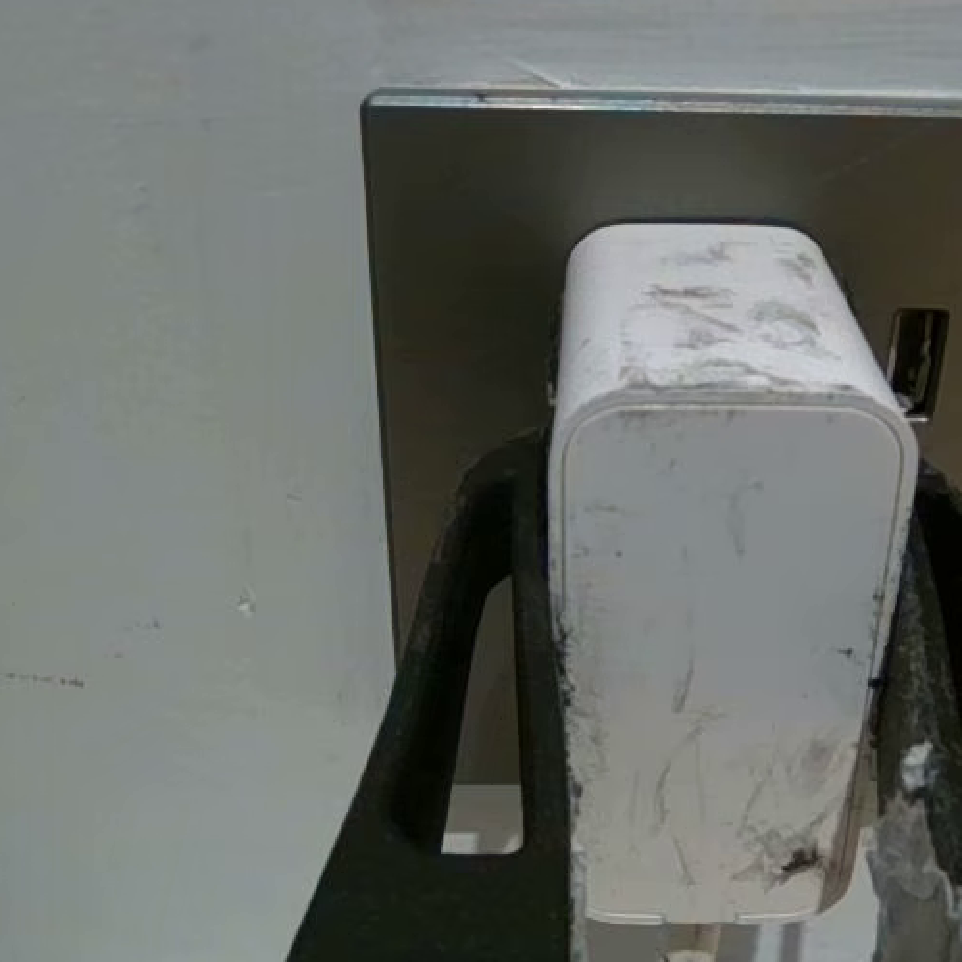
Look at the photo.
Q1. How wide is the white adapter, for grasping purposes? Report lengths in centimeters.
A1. 2.9cm

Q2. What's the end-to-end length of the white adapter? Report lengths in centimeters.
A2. 6.9cm

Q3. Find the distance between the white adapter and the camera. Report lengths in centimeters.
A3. 9.9cm

